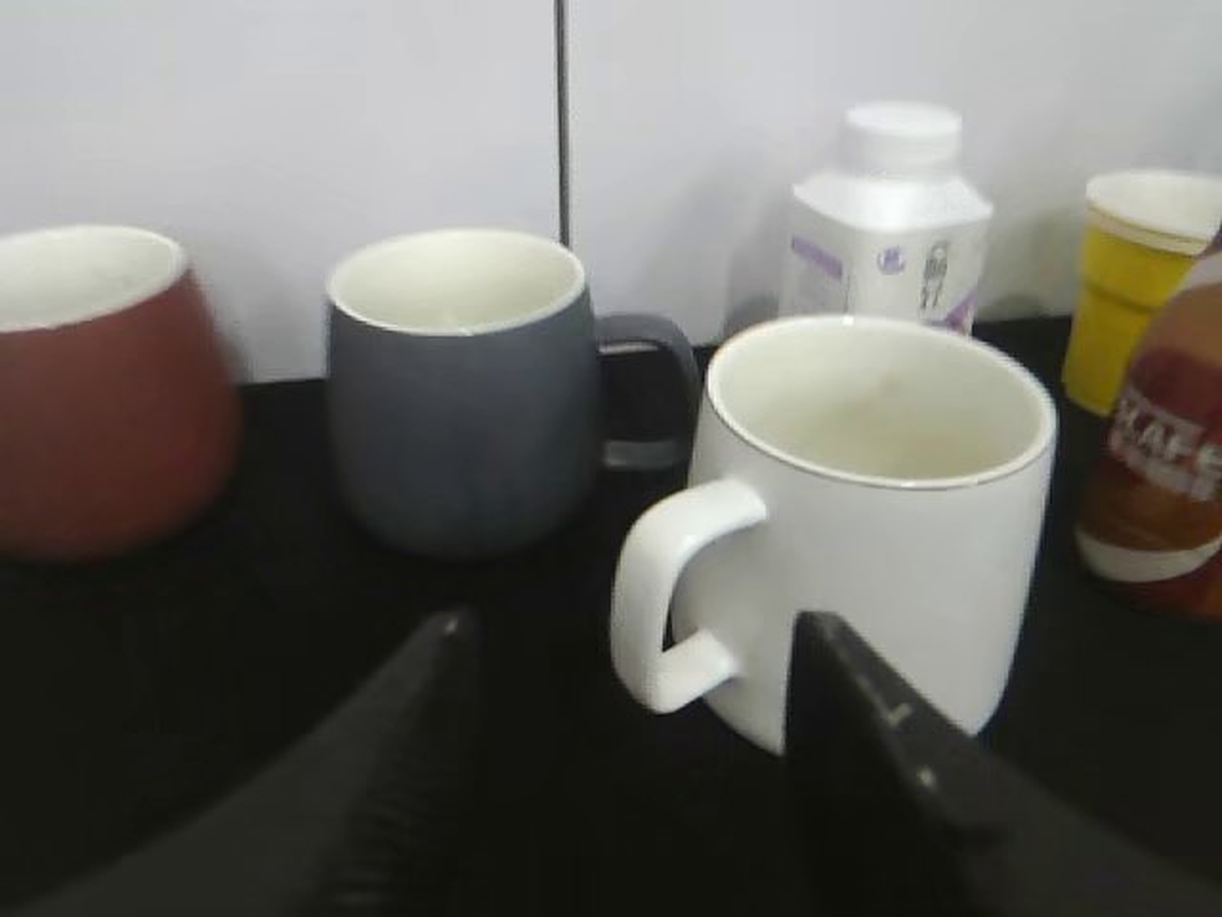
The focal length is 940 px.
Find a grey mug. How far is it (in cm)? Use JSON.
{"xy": [464, 333], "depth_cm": 25.6}
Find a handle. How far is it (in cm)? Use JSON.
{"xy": [690, 520], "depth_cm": 20.0}
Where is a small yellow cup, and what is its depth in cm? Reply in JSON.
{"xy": [1152, 218], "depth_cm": 34.8}
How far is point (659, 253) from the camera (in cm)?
39.6
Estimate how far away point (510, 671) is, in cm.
25.7
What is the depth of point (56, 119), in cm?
32.8
